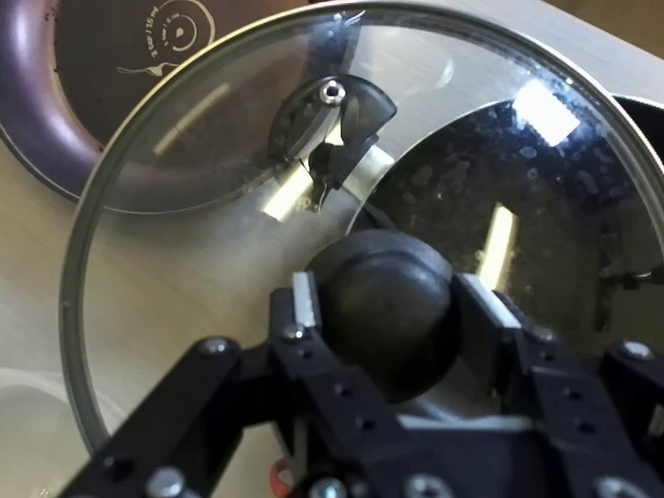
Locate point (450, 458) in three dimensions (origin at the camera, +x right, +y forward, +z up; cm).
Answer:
(2.1, 9.1, -3.7)

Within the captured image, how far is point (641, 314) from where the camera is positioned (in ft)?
0.78

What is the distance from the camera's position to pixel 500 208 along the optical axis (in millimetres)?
239

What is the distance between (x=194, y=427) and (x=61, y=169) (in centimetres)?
37.0

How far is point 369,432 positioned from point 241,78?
6.94 inches

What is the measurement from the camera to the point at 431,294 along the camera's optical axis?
0.516 ft

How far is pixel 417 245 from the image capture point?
17.2 cm

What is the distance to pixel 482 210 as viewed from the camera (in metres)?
0.24

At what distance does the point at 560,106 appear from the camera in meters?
0.23

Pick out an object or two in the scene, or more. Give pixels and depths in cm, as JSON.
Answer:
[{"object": "round black knob", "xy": [389, 311], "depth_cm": 15.4}]

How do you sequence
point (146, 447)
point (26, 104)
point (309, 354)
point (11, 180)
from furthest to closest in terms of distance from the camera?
point (11, 180)
point (26, 104)
point (309, 354)
point (146, 447)

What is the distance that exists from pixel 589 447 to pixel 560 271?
172 mm

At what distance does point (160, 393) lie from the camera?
9.9cm

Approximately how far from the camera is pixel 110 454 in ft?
0.27

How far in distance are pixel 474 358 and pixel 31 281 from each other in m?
0.43

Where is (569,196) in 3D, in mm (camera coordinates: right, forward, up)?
(105, 237, 24)

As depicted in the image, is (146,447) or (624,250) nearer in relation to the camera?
(146,447)
